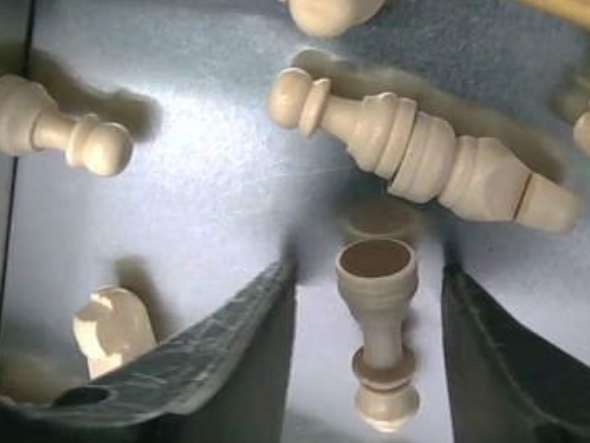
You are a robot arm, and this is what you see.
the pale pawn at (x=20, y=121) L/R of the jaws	left
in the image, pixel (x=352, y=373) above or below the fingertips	below
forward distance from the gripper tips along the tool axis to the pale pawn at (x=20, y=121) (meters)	0.009
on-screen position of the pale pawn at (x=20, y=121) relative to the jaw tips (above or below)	above
